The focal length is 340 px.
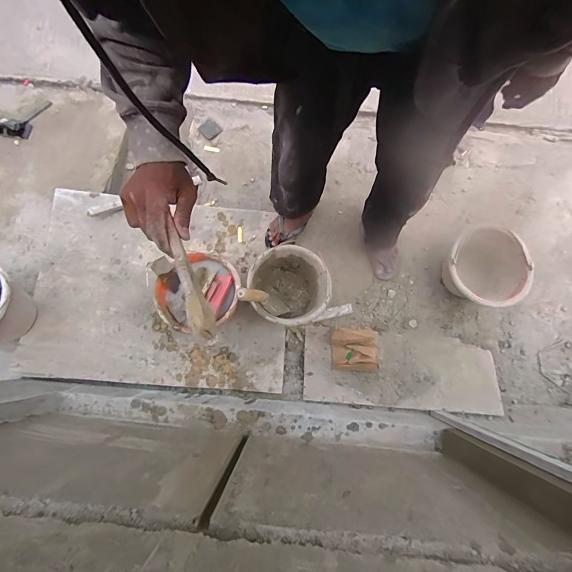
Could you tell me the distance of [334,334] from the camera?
1053 mm

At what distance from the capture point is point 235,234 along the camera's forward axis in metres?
1.167

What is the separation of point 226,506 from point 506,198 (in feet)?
4.229

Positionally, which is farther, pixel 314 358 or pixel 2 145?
pixel 2 145

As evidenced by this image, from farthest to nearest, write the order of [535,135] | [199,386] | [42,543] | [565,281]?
[535,135] > [565,281] > [199,386] > [42,543]

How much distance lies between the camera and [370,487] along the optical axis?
576mm

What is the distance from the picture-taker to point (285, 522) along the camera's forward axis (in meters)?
0.436

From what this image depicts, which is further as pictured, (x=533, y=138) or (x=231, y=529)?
(x=533, y=138)

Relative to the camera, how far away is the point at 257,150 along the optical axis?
1.257 meters

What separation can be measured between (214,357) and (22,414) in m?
0.469

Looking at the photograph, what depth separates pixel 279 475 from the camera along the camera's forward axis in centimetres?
58.5

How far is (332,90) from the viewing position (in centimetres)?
59.3

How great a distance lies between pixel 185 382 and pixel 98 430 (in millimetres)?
291

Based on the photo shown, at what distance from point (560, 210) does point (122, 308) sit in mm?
1506

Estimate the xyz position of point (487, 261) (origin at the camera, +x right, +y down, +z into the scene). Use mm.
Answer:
(606, -75, 1034)

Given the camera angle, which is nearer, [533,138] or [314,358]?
[314,358]

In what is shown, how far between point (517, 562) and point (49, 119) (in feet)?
5.539

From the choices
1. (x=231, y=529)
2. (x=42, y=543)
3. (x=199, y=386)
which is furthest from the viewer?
(x=199, y=386)

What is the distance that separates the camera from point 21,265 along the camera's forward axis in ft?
3.564

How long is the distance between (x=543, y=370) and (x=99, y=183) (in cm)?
157.9

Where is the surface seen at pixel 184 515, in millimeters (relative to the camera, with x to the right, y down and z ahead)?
(-126, 287, 430)

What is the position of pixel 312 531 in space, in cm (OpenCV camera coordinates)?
(3.2, 29.7, 41.6)

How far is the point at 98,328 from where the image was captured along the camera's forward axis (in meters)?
1.042
